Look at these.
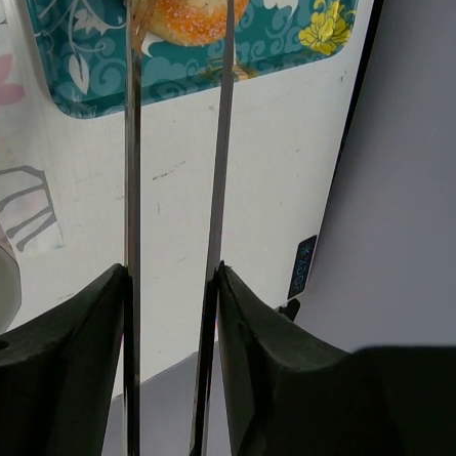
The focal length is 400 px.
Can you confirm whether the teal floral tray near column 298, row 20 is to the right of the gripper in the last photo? Yes
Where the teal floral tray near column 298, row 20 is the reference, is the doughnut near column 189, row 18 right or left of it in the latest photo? Left
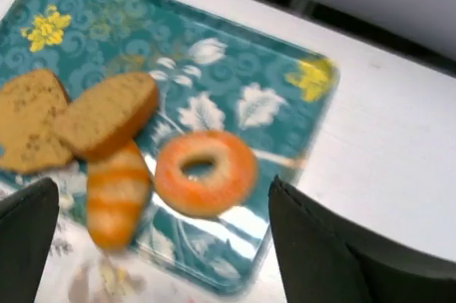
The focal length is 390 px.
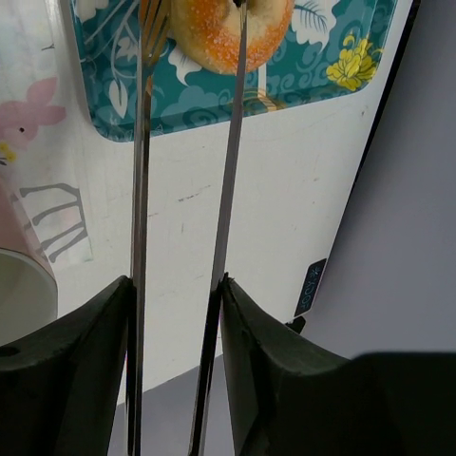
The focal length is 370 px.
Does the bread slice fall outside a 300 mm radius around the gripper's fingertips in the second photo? No
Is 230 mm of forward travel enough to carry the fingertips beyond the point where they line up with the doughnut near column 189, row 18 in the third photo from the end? Yes
